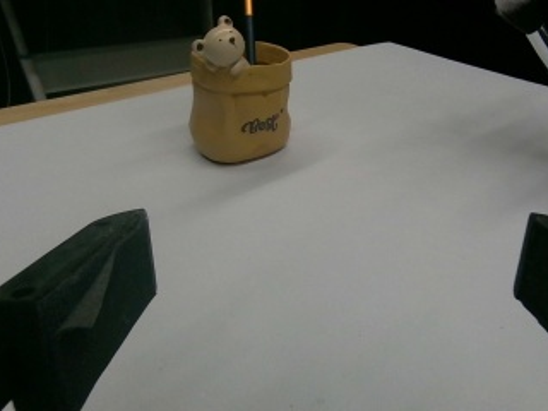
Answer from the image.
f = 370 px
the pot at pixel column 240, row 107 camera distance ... 0.276 metres.
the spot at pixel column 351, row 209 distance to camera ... 0.263 metres.
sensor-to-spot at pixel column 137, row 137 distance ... 0.341 metres.
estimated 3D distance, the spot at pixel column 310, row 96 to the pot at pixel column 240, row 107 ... 0.178 metres.
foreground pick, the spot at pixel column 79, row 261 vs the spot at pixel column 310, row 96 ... The spot at pixel column 79, row 261.
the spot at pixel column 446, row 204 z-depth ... 0.271 metres.
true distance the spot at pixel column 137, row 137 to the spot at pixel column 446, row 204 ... 0.267 metres.
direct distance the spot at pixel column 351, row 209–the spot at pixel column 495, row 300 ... 0.106 metres.
